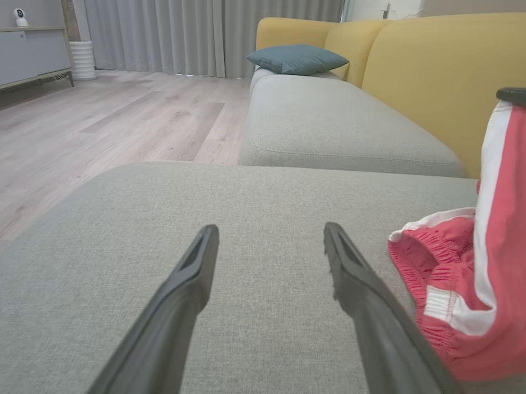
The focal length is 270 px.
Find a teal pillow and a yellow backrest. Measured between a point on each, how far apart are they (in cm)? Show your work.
Teal pillow: at (302, 59), depth ≈ 153.5 cm
Yellow backrest: at (446, 59), depth ≈ 80.2 cm
Offset across the image ≈ 53.7 cm
Depth offset = 153.5 − 80.2 = 73.3 cm
Total distance = √(offset across the image² + depth offset²) = √(53.7² + 73.3²) = 90.9 cm
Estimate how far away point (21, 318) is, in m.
0.201
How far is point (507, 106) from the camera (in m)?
0.255
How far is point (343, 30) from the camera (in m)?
1.905
